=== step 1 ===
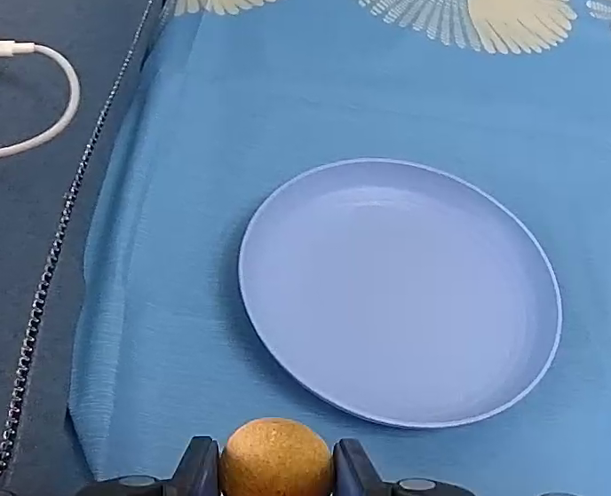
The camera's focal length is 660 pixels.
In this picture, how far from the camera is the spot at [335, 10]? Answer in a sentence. The z-distance from the camera to the spot at [335, 10] is 62.4 centimetres.
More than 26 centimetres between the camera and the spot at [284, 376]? Yes
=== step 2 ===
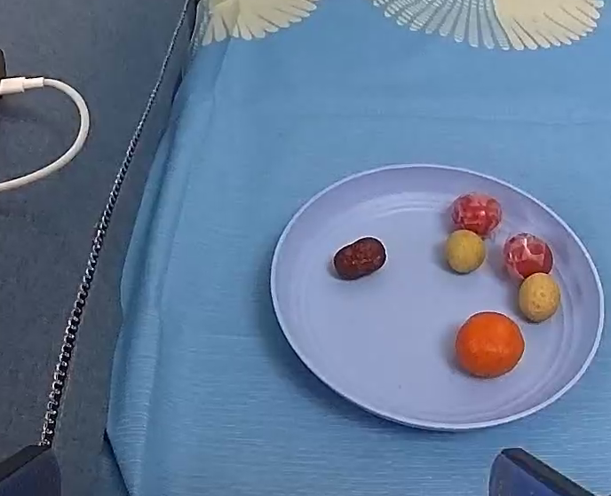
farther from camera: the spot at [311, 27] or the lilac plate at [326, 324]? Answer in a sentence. Between the spot at [311, 27] and the lilac plate at [326, 324], the more distant from the lens is the spot at [311, 27].
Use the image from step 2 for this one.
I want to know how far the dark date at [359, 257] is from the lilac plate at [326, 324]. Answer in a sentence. The 3D distance between the dark date at [359, 257] and the lilac plate at [326, 324] comes to 4.7 centimetres.
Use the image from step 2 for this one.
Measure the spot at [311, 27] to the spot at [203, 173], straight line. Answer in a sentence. The spot at [311, 27] and the spot at [203, 173] sit about 23.6 centimetres from each other.
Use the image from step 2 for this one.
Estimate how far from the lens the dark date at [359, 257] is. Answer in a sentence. Looking through the camera, the dark date at [359, 257] is about 40.0 centimetres away.
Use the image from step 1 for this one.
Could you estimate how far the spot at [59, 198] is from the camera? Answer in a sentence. The distance from the camera to the spot at [59, 198] comes out to 35.7 centimetres.
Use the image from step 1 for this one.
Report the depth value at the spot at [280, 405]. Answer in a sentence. The depth of the spot at [280, 405] is 34.9 centimetres.
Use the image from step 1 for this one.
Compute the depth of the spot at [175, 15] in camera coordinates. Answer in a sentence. Looking through the camera, the spot at [175, 15] is about 59.2 centimetres away.
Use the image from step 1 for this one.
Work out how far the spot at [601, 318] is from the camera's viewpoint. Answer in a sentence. The photo places the spot at [601, 318] at a depth of 41.7 centimetres.
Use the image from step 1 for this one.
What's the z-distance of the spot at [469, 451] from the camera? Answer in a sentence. The spot at [469, 451] has a depth from the camera of 34.5 centimetres.
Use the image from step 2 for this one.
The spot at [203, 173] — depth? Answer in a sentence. The camera is separated from the spot at [203, 173] by 47.9 centimetres.
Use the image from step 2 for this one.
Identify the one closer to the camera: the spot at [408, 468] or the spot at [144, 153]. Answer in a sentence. Of the spot at [408, 468] and the spot at [144, 153], the shallower in depth is the spot at [408, 468].
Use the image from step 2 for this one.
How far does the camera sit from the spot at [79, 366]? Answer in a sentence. The camera depth at the spot at [79, 366] is 32.7 centimetres.
